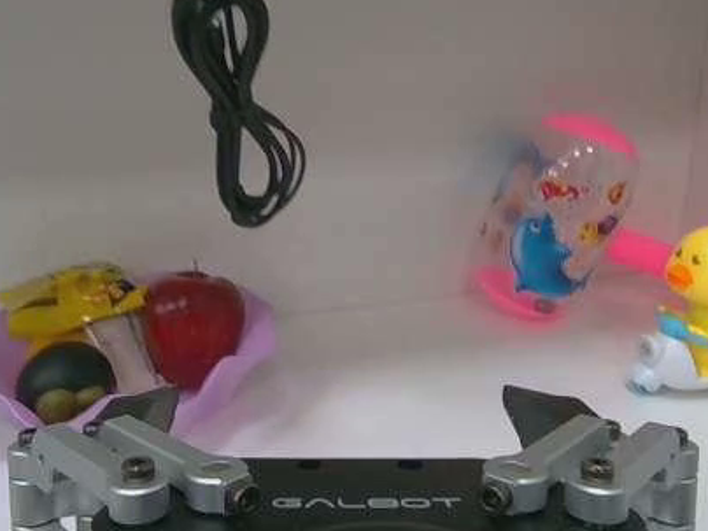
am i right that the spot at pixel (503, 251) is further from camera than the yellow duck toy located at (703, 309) Yes
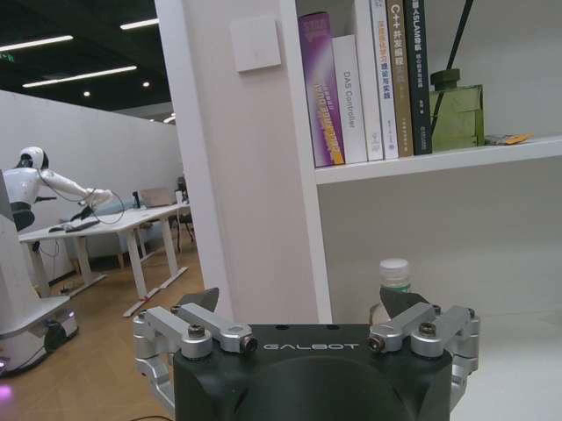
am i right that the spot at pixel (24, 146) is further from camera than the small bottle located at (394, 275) Yes
